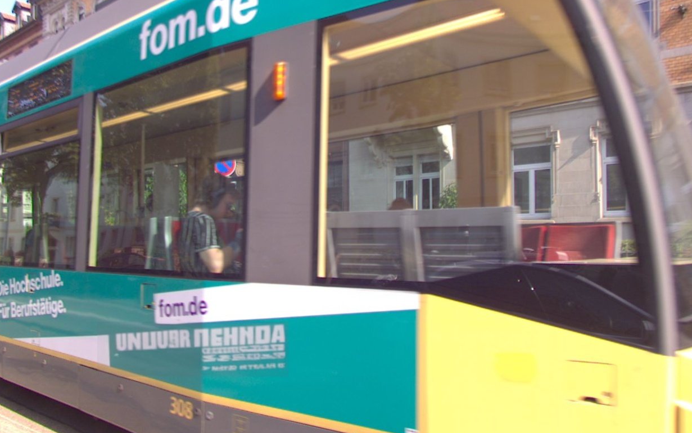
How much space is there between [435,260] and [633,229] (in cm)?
71

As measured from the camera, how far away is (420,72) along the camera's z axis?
94.8 inches

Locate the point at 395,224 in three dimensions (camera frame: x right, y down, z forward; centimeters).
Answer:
(21, 3, 241)

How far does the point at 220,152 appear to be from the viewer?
644 cm

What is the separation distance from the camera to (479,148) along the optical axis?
2266 millimetres

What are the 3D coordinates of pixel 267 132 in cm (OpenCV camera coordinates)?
(-83, -87, 593)

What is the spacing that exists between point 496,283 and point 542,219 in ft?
1.07

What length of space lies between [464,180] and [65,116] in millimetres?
3254

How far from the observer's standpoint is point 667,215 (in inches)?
82.6

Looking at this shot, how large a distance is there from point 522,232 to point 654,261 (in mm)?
454

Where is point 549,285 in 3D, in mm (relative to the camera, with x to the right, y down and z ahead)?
(809, 271, 2338)

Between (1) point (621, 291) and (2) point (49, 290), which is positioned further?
(2) point (49, 290)

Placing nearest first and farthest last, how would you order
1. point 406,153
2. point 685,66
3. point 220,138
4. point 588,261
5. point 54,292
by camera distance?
point 588,261
point 406,153
point 685,66
point 54,292
point 220,138

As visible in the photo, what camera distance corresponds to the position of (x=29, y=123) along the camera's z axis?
453 cm

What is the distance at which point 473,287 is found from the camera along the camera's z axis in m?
2.33

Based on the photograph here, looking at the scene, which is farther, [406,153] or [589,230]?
[406,153]

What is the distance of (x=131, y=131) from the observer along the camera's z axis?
3420 mm

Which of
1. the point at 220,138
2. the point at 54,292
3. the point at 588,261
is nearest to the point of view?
the point at 588,261

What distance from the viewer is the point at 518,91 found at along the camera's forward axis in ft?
14.3

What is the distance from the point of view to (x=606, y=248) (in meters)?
2.20

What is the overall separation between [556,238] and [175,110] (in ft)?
7.05

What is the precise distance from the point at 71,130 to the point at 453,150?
3.48m
